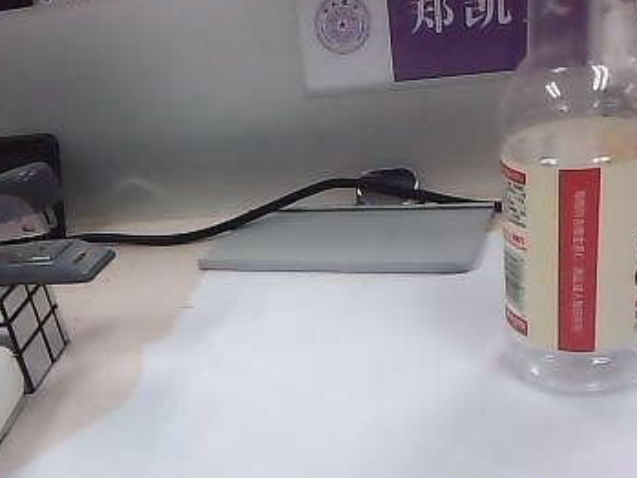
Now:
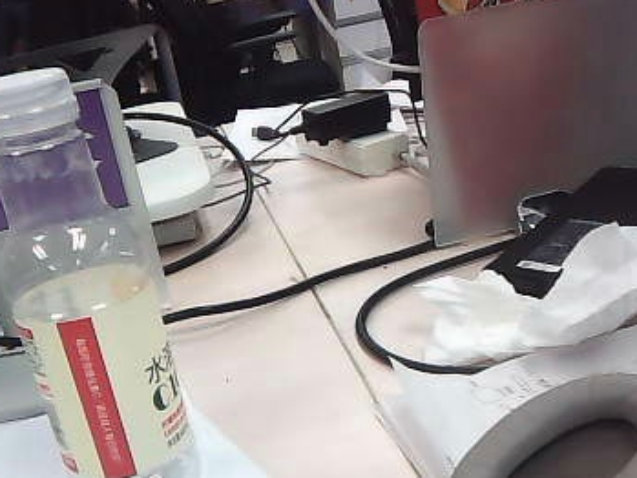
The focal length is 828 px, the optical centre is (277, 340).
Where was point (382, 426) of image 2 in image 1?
out of view
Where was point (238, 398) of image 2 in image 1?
out of view
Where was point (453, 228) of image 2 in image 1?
out of view
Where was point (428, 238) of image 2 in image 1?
out of view
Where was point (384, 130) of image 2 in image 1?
out of view
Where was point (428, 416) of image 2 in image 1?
out of view
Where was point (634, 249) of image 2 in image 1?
out of view
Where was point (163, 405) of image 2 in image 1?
out of view
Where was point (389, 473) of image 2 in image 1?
out of view
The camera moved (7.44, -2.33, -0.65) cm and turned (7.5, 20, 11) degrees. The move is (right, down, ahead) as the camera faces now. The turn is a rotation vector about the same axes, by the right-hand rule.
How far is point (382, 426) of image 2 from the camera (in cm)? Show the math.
Same point in image 1: out of view, so can't triangulate
Estimated depth ≈ 43.2 cm
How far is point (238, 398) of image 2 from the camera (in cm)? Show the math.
Same point in image 1: out of view, so can't triangulate
Estimated depth ≈ 48.3 cm
